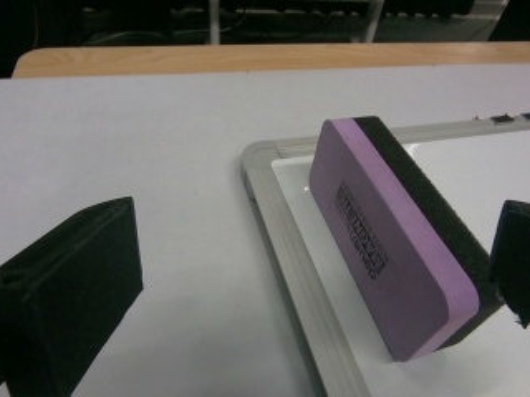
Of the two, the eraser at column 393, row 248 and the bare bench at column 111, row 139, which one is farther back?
the bare bench
